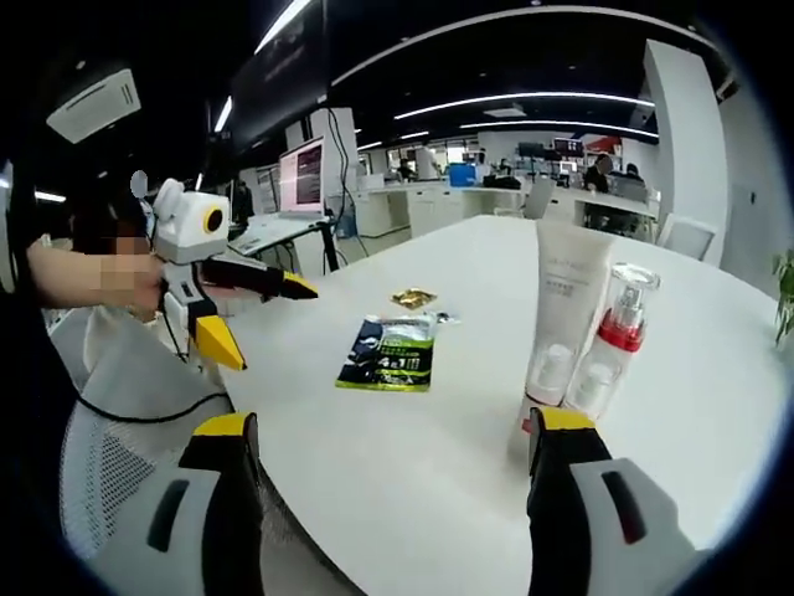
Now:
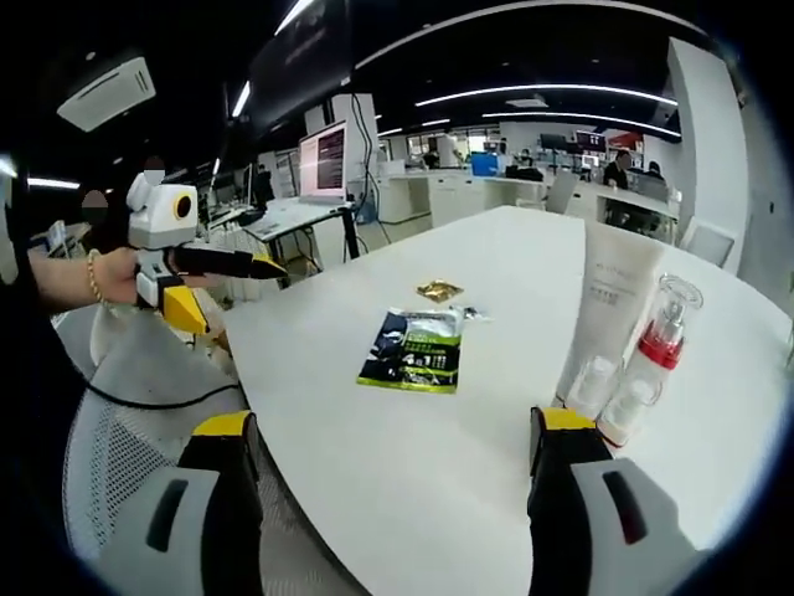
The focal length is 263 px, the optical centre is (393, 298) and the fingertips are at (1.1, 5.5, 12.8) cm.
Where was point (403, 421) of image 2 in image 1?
[382, 421]
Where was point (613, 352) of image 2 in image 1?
[572, 339]
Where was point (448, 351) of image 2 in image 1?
[421, 354]
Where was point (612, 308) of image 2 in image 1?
[567, 299]
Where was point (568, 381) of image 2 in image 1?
[531, 370]
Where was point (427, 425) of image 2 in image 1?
[403, 422]
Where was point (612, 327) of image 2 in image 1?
[569, 316]
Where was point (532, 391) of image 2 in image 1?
[504, 386]
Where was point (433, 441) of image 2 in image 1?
[409, 437]
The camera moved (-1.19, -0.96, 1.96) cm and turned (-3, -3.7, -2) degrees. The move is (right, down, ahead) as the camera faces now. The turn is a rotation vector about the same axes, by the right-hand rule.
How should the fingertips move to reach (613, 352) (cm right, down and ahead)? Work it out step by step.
Same point in image 1: (572, 339)
Lens distortion: too large to triangulate
Estimated depth: about 14.1 cm
Right of the camera: about 16.3 cm
Down from the camera: about 3.9 cm
Offset = (right, down, depth) - fingertips = (16.3, 3.9, 14.1) - (1.1, 5.5, 12.8) = (15.2, -1.6, 1.3) cm
Between the fingers? no
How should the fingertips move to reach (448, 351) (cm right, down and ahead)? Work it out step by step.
Same point in image 1: (421, 354)
Lens distortion: small
With the camera's turn undone = (421, 354) rotated by (3, 3.7, 2) degrees = (436, 341)
Disparity in x = 436 - 448 = -12 px
Pixels from centre = 436 - 393 = 43 px
Depth = (focal length * move right - pixels from centre * move ahead) / disparity = (263 * (-1.19) - 43 * 1.96) / (-12) = (-312.97 - 84.28) / (-12) = -397.25 / (-12) = 33.1 cm
Right of the camera: about 7.1 cm
Down from the camera: about 6.9 cm
Offset = (right, down, depth) - fingertips = (7.1, 6.9, 33.1) - (1.1, 5.5, 12.8) = (6.0, 1.4, 20.3) cm
Between the fingers? no
